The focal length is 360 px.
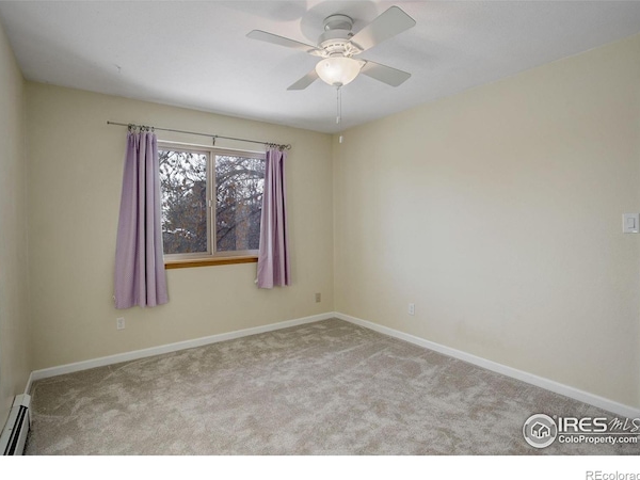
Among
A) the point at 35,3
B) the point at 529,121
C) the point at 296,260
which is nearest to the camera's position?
the point at 35,3

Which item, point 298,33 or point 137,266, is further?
point 137,266

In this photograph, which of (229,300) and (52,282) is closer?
(52,282)

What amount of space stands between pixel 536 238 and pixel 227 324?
9.96ft

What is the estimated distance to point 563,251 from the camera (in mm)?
2636

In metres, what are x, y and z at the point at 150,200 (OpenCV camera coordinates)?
(-1.56, -0.37, 3.25)

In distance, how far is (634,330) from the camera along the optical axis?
2.33m

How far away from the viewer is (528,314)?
2.85 m

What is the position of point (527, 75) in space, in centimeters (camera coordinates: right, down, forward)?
(160, -127, 278)

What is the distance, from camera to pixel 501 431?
2155mm

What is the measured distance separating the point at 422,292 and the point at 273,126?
2506mm

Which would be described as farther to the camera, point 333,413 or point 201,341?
point 201,341

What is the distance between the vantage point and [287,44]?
189 cm

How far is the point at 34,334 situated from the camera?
9.39ft

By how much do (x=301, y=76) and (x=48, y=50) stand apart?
174cm

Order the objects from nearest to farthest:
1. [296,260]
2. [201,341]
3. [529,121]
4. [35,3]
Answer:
[35,3]
[529,121]
[201,341]
[296,260]

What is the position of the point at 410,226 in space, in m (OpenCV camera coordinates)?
(0.94, -0.14, 3.76)

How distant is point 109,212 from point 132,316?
980 mm

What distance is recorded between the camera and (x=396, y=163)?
12.7 ft

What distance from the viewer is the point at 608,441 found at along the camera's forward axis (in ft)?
6.83

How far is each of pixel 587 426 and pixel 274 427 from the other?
1.94m

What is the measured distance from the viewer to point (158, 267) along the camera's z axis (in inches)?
131

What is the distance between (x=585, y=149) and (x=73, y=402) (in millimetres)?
3999
